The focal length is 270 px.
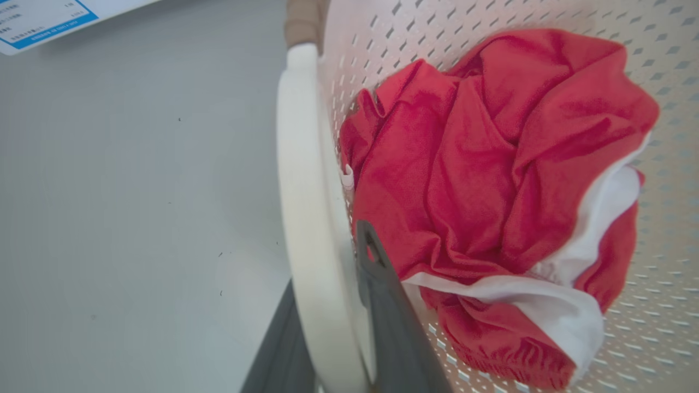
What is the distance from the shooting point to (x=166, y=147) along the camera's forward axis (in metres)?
0.219

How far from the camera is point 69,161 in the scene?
213mm

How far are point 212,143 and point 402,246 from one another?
17.5cm

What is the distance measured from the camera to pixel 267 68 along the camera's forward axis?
22.6 cm

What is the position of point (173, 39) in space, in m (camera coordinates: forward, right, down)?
(0.223, -0.150, -0.129)

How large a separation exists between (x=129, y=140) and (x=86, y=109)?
0.047m

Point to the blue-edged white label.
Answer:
(37,19)

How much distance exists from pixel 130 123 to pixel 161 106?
2.9 cm

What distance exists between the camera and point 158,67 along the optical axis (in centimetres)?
22.1

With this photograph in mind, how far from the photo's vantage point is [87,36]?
8.62 inches

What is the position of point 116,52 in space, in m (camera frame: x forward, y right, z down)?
(0.220, -0.200, -0.119)

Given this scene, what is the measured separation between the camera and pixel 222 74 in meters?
0.224

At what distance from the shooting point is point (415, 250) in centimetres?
15.5

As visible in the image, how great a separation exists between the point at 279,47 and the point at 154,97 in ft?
0.375

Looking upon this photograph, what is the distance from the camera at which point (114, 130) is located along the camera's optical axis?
0.712 feet
